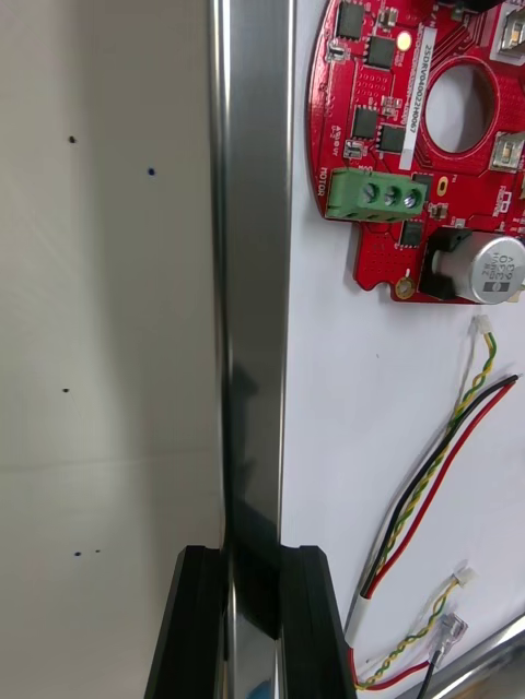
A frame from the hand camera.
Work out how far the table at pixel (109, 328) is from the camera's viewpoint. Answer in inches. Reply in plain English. Along the camera's viewing axis, the table at pixel (109, 328) is 4.6 inches out.
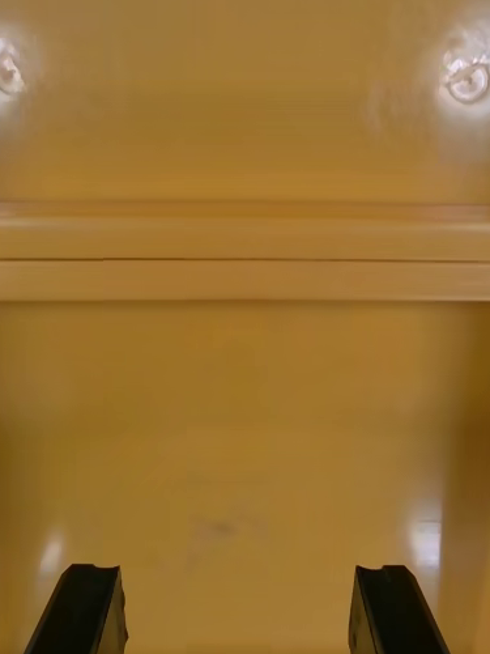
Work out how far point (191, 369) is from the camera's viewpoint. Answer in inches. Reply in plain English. Along the camera's viewing axis, point (191, 369) is 10.5 inches out.
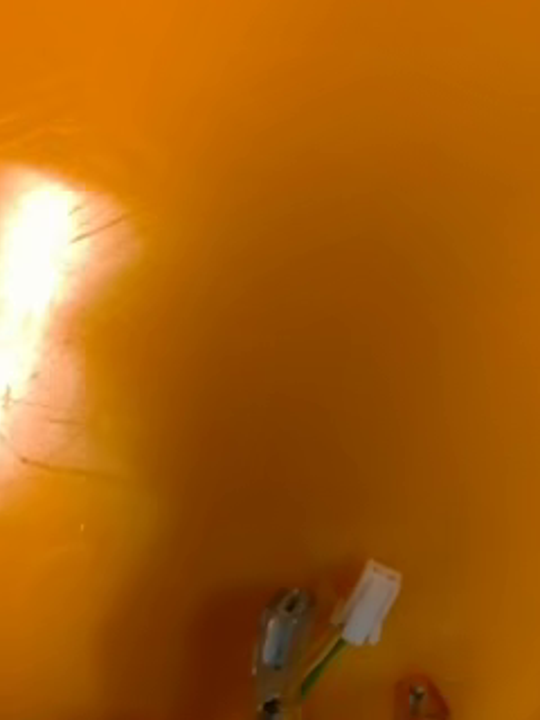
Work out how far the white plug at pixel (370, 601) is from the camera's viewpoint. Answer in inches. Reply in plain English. Along the camera's viewing axis, the white plug at pixel (370, 601) is 3.9 inches out.
